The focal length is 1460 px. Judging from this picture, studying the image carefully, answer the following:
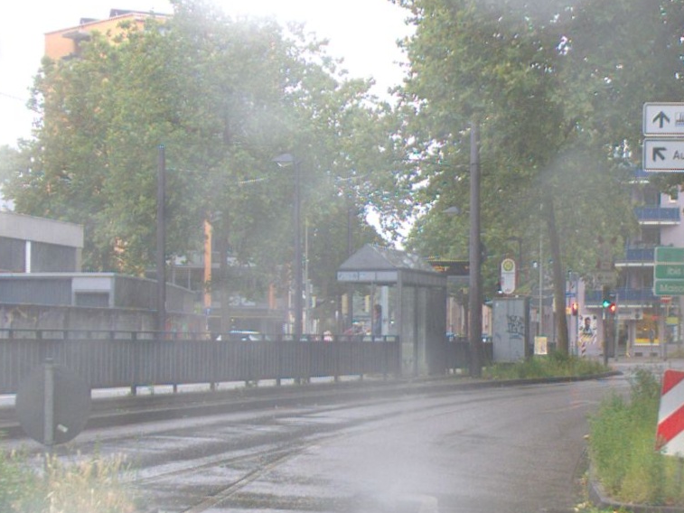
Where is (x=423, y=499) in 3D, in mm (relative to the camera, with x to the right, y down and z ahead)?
(756, 2176, 13603)

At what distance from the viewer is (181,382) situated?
82.6ft

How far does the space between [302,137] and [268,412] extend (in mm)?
38885

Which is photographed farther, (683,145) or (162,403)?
(162,403)

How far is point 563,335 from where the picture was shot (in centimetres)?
1357

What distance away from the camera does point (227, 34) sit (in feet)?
221

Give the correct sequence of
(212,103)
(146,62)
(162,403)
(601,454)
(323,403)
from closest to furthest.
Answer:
1. (601,454)
2. (162,403)
3. (323,403)
4. (212,103)
5. (146,62)

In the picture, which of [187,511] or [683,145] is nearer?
[187,511]

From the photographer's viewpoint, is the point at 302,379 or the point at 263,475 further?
the point at 302,379

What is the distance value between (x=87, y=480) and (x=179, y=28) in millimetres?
58698

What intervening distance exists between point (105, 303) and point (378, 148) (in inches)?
506

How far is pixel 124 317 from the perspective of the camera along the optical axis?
41482 mm

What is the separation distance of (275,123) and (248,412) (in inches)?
1552

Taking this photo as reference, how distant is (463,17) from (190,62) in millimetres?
43502

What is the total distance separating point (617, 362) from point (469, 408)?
1442 millimetres

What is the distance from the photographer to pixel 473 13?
22.5 meters

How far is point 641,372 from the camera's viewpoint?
13.4 meters

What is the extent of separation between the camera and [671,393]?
13337mm

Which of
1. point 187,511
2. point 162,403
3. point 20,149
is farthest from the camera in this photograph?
point 20,149

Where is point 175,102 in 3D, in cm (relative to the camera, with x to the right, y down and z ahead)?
(-782, -695, 7085)

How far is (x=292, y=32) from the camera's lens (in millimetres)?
70338

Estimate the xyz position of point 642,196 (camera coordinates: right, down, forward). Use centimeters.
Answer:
(390, -75, 1872)

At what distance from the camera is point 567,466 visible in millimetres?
13384
